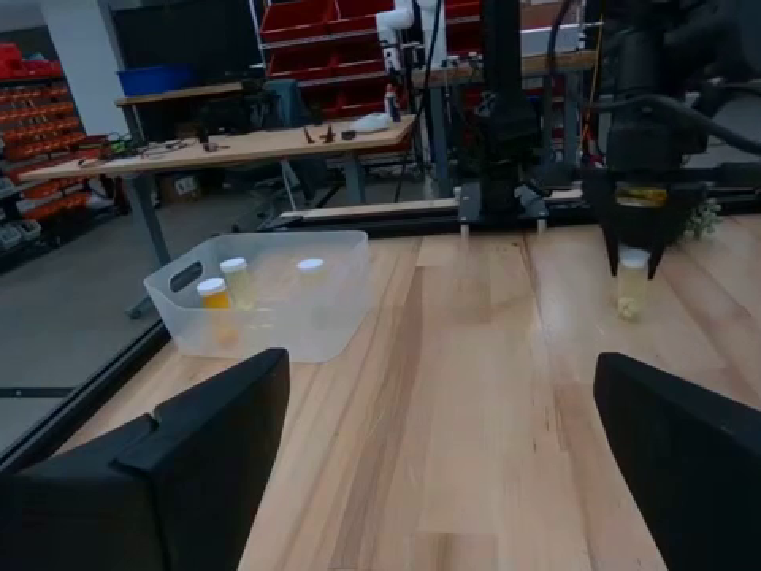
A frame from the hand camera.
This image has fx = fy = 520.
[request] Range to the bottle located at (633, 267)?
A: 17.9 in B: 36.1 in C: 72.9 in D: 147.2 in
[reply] A
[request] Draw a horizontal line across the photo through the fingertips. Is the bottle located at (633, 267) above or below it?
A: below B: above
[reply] B
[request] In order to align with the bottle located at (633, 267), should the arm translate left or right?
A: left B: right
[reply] B
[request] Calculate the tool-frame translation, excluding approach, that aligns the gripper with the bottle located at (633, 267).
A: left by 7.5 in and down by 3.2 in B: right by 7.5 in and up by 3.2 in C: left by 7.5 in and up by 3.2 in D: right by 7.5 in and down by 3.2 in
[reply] D
